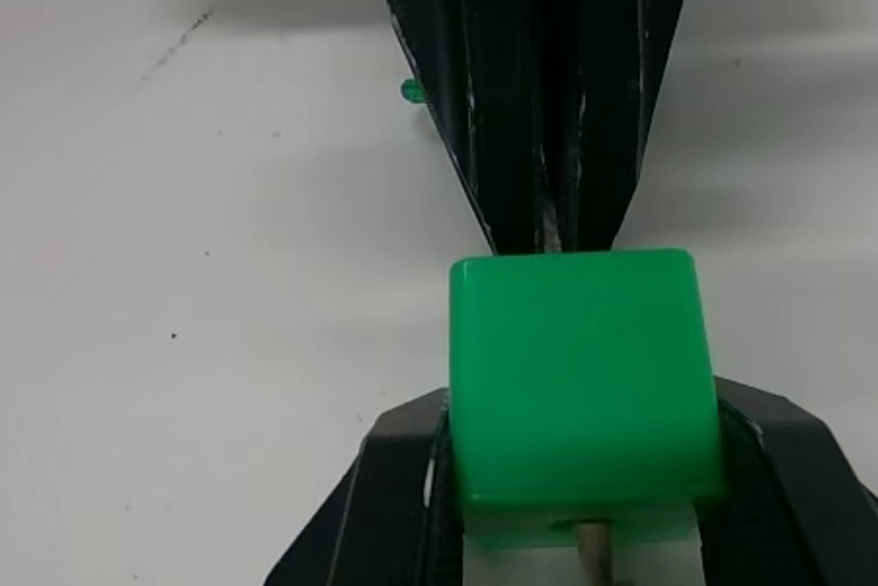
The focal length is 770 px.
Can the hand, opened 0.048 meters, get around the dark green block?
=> Yes
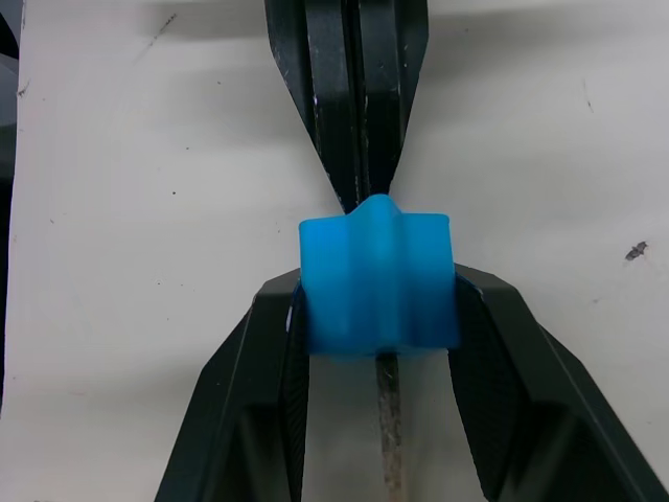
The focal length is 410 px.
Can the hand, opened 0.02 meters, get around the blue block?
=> No
